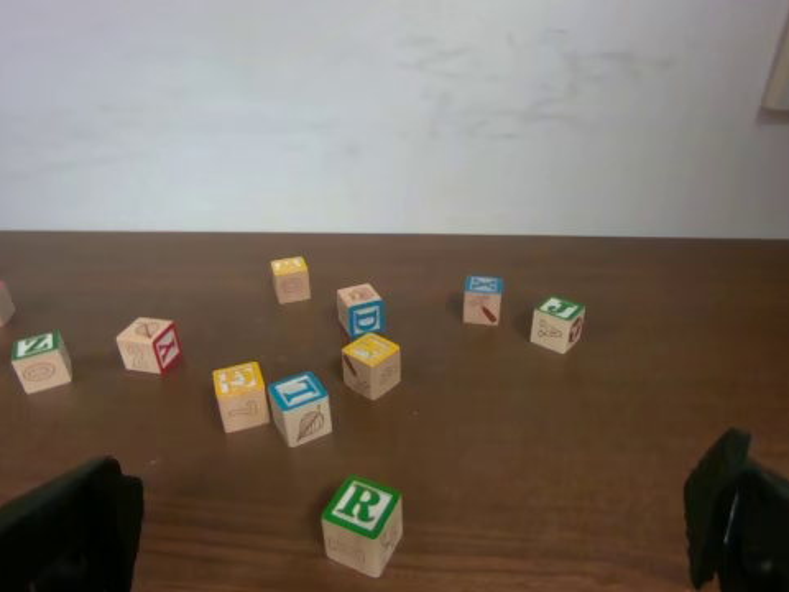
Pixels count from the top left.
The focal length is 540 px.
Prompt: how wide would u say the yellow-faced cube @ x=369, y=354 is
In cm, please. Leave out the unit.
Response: 4.0

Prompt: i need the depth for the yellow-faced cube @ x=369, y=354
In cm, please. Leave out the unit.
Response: 36.7

